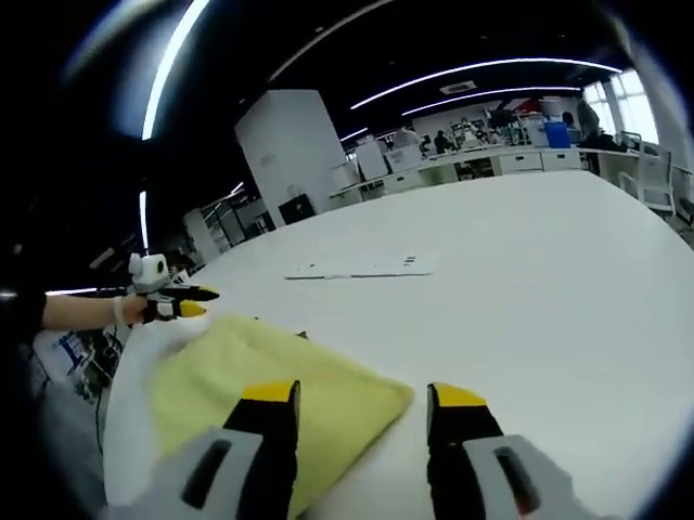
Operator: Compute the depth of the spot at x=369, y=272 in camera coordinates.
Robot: About 0.32 m
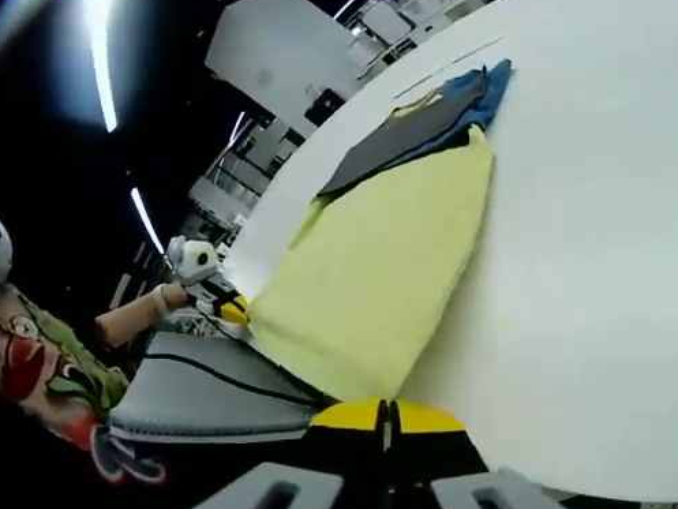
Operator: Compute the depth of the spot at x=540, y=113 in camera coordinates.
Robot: About 0.17 m
